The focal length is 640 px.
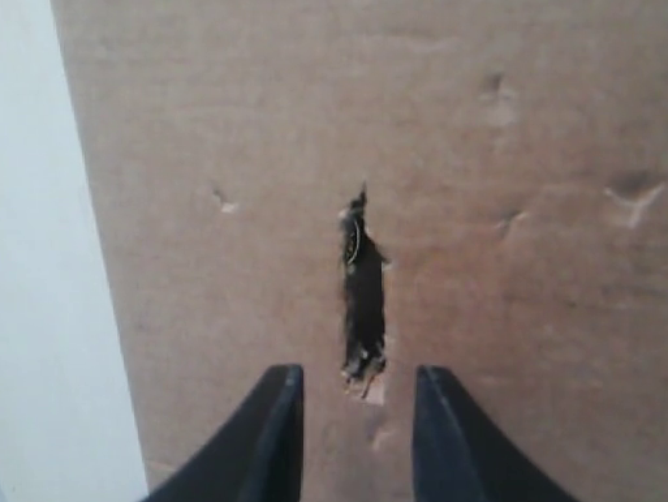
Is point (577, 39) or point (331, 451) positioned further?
point (331, 451)

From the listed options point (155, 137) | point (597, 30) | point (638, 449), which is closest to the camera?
point (597, 30)

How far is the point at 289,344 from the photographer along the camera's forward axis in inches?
5.75

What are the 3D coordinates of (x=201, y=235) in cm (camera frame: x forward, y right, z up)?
(14.6, -3.0, 0.4)

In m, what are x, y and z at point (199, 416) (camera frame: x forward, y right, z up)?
(0.166, -0.034, -0.042)

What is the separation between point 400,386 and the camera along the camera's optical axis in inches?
5.42

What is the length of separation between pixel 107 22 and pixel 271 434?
0.095 m

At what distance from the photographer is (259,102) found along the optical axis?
0.128 meters

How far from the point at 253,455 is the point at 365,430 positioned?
0.065 meters

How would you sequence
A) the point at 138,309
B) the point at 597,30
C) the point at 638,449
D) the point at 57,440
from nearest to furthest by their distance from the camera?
the point at 597,30
the point at 638,449
the point at 138,309
the point at 57,440

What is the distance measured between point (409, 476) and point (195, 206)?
3.03 inches

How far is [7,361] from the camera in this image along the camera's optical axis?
0.372 m

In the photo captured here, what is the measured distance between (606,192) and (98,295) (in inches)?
10.72

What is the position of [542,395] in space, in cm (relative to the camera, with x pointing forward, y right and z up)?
(12.4, 4.1, -2.8)

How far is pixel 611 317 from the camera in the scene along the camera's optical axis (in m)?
0.113

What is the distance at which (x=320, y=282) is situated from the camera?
0.137 m

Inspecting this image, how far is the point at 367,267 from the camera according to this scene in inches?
5.16

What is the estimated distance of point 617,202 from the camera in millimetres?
106

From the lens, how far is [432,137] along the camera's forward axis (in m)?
0.116

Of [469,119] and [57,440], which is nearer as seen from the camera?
[469,119]

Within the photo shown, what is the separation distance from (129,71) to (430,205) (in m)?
0.071

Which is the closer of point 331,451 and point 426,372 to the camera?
point 426,372

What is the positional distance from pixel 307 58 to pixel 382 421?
0.079 metres
